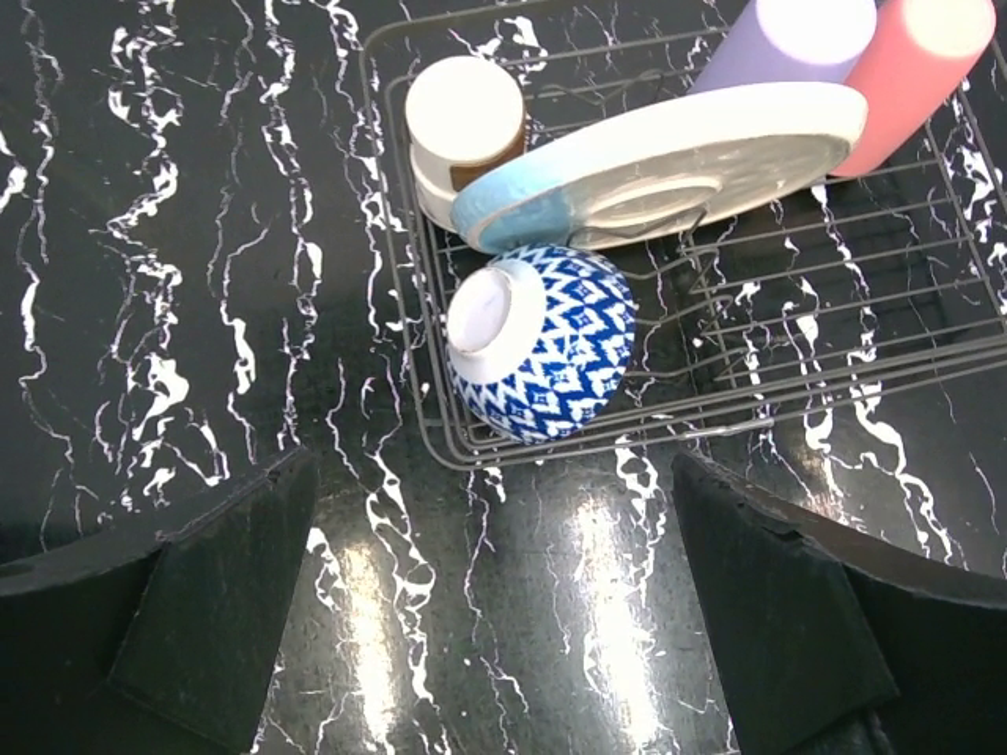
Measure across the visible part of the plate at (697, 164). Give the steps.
Actual size: about 18.5 cm
Opposite edges: (456, 227), (866, 110)
Size in the image = sqrt((866 - 456)^2 + (227 - 110)^2) = 426 px
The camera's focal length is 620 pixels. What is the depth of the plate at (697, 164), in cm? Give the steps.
Depth = focal length * actual size / size in the image = 620 * 18.5 / 426 = 26.9 cm
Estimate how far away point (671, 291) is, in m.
0.43
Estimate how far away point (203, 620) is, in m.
0.09
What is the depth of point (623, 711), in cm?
37.5
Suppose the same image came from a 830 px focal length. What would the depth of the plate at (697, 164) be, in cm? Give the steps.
Depth = focal length * actual size / size in the image = 830 * 18.5 / 426 = 36.0 cm
